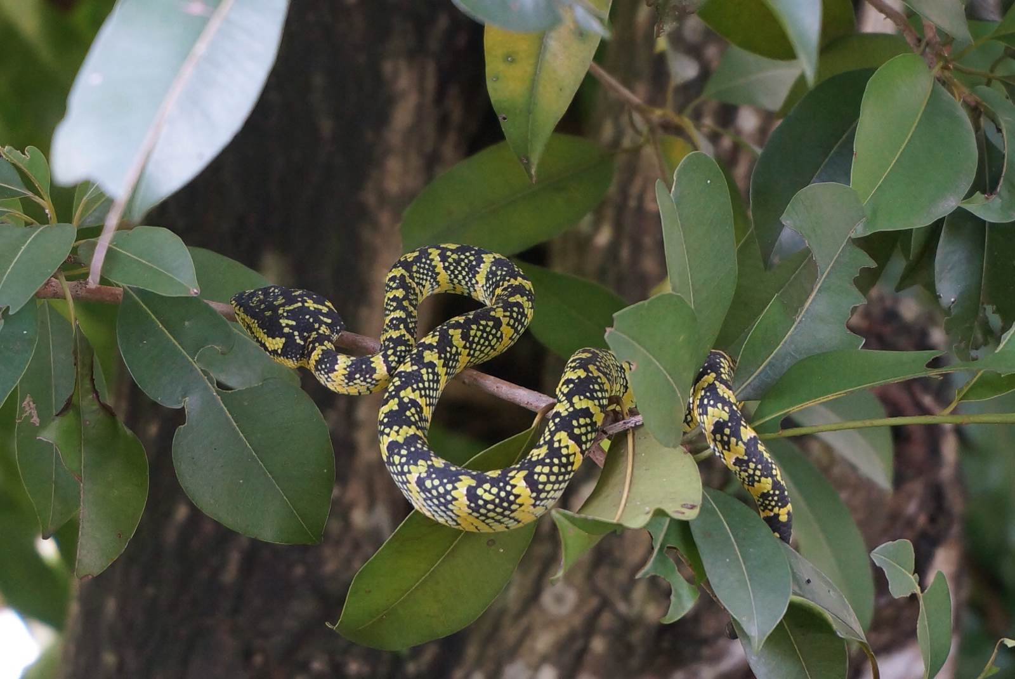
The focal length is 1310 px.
What is the real-world size of the green leaf @ (231, 422) at its longest? I need it in centimeters. Format: JSON
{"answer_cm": 11.0}
What gripper opening do I need for the green leaf @ (231, 422)? I need it in centimeters. Format: JSON
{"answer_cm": 4.8}
How far into the scene is the green leaf @ (231, 422), counting from the camera? I need it in centimeters. Format: JSON
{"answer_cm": 45.6}
